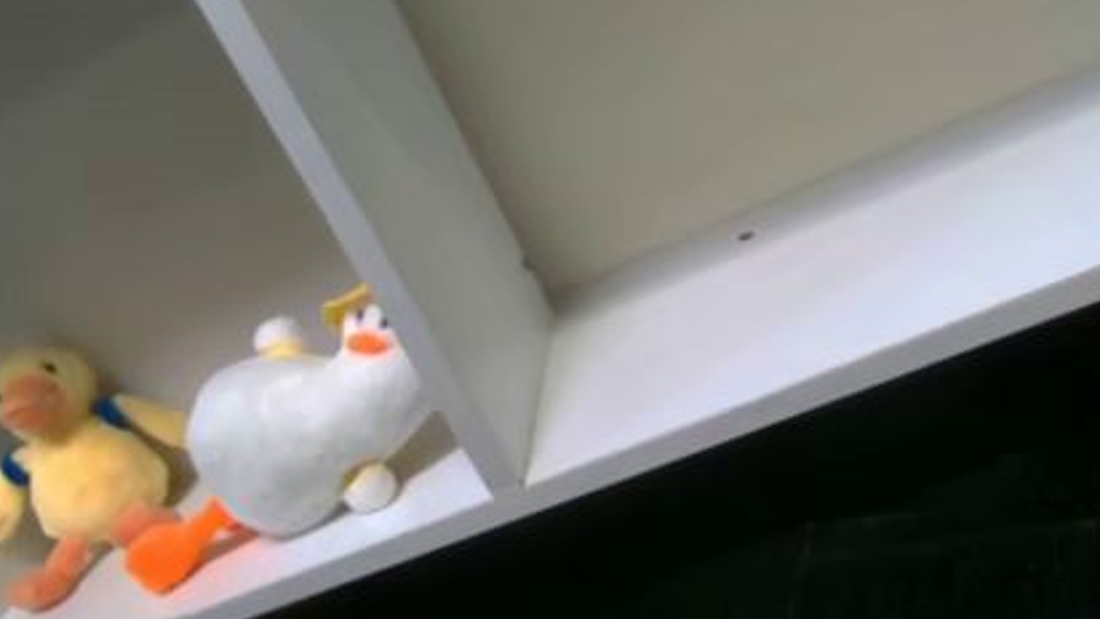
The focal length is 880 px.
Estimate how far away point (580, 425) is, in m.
0.347
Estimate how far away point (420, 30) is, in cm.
43.2
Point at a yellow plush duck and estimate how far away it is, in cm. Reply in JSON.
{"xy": [86, 470], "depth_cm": 44.3}
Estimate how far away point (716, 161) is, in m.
0.471
